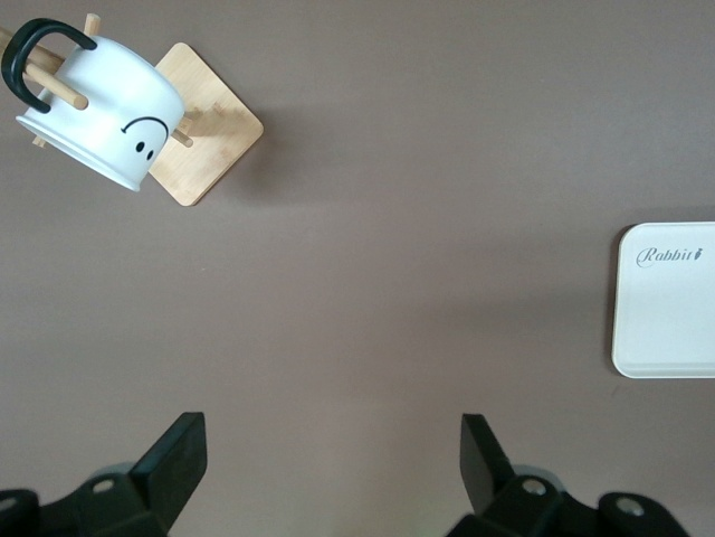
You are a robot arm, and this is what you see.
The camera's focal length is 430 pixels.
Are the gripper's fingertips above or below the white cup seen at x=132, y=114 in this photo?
below
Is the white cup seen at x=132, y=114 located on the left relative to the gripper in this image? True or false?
true
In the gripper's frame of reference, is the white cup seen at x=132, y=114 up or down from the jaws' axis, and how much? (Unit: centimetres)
up by 16.8 cm
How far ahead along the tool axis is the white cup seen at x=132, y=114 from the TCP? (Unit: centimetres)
17.8 cm
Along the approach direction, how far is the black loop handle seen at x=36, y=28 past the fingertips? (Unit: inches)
5.6 in
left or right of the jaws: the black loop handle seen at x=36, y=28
left
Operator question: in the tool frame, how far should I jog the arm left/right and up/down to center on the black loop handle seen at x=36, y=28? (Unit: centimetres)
left by 20.7 cm and up by 21.4 cm
